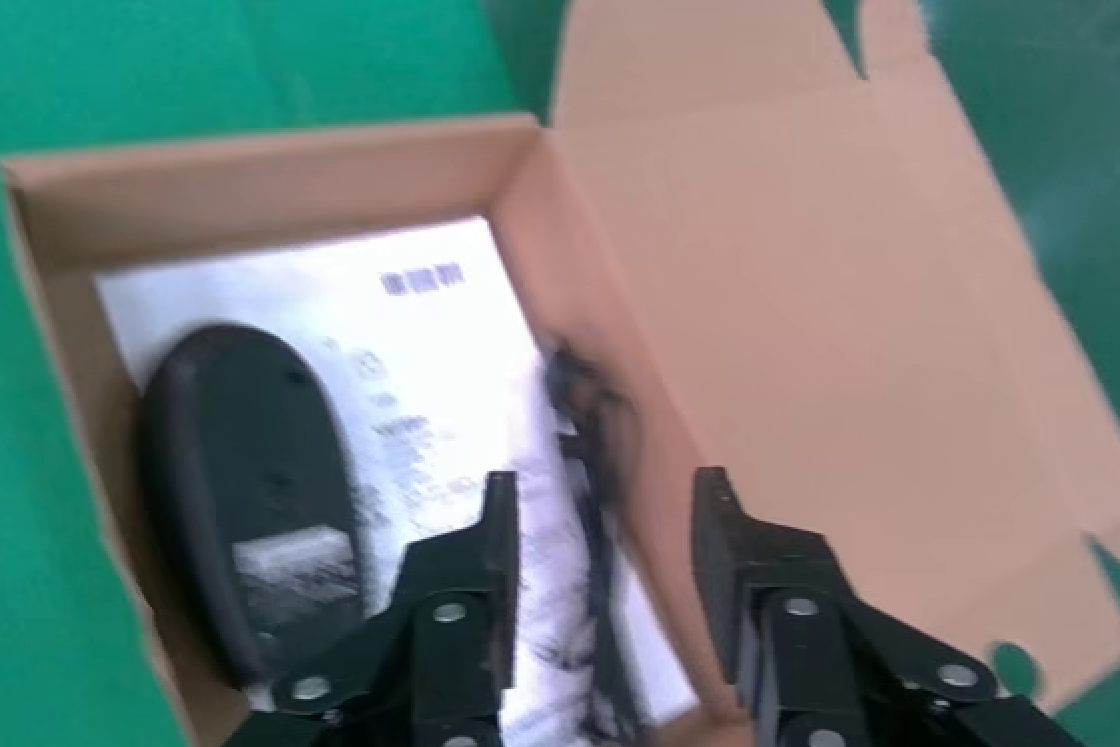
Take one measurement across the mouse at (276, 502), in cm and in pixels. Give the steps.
Actual size ≈ 6.0 cm
Opposite edges: (160, 545), (353, 474)
Apparent size = √((353 − 160)² + (545 − 474)²) = 206 px
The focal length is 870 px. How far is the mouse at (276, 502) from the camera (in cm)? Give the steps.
Depth = focal length × actual size / apparent size = 870 × 6.0 / 206 = 25.3 cm
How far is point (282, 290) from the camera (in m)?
0.31
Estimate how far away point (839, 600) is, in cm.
11.9
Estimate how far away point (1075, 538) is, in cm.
36.1
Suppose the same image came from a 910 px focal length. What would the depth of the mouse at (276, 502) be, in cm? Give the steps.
Depth = focal length × actual size / apparent size = 910 × 6.0 / 206 = 26.5 cm
